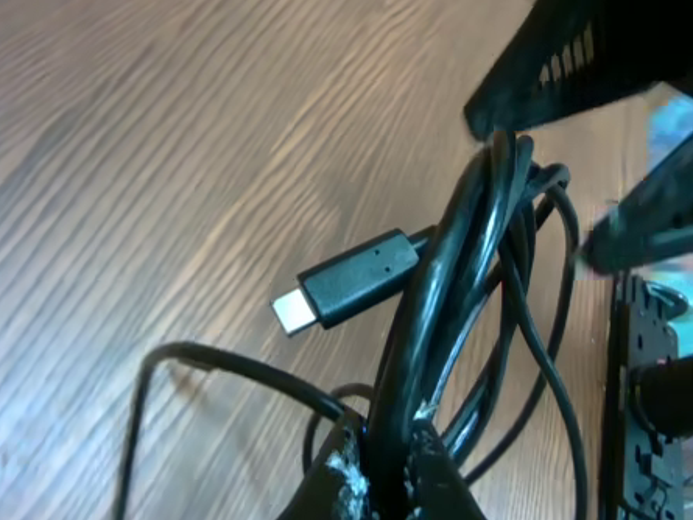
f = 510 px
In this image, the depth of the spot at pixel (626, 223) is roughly 0.11 meters.
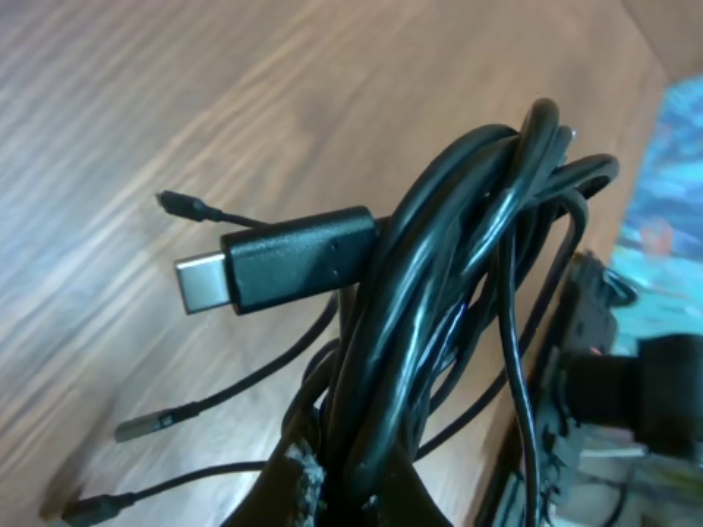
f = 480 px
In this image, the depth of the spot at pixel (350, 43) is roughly 0.40 meters.
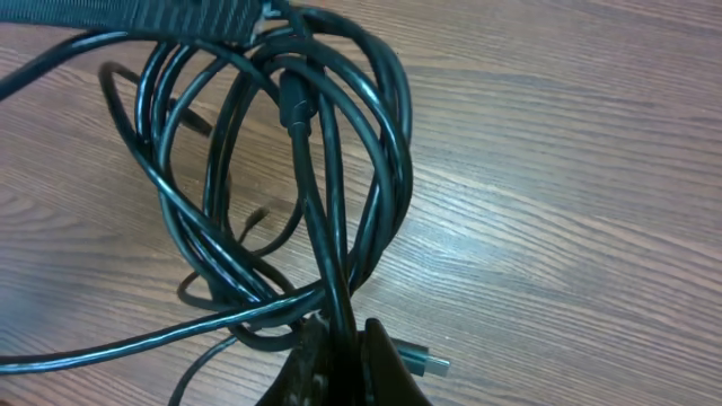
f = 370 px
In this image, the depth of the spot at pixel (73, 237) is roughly 0.38 meters.
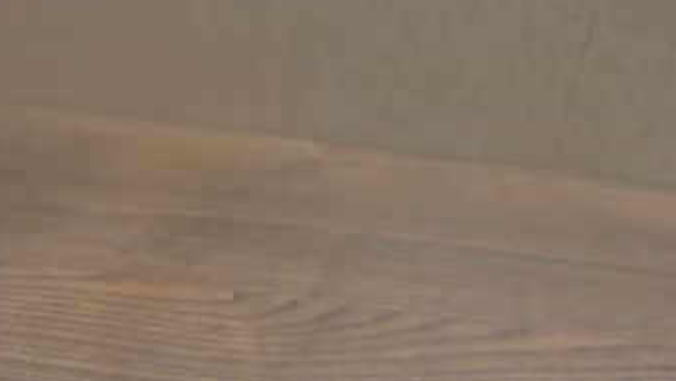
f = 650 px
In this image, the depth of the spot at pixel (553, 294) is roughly 0.43 meters.
